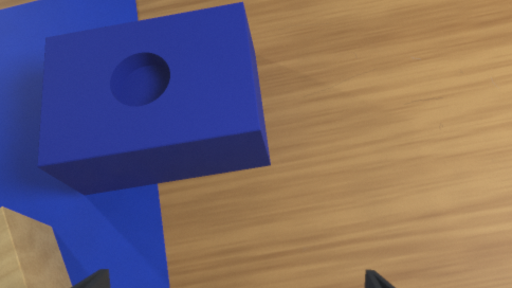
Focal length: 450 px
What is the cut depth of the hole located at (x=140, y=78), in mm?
11
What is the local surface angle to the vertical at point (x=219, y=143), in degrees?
0
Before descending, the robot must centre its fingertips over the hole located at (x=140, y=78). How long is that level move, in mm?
113
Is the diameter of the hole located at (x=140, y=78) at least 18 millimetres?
yes
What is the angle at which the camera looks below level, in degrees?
65
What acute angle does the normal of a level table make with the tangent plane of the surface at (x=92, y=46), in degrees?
90
